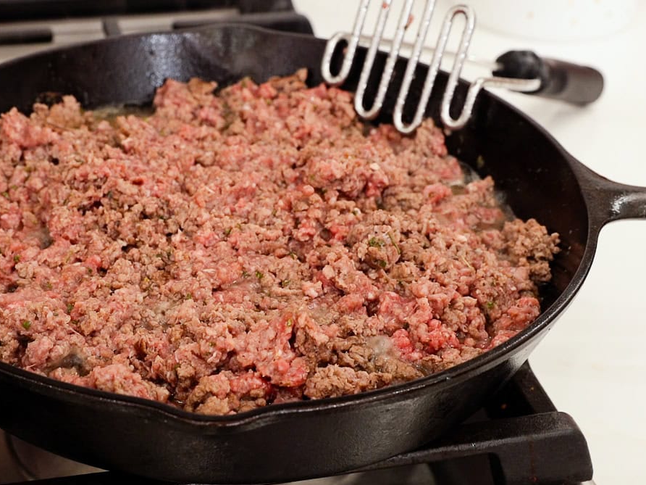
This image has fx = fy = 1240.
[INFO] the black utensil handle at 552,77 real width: 2 centimeters
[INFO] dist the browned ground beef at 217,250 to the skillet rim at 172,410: 13 centimeters
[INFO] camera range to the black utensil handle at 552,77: 66 centimeters
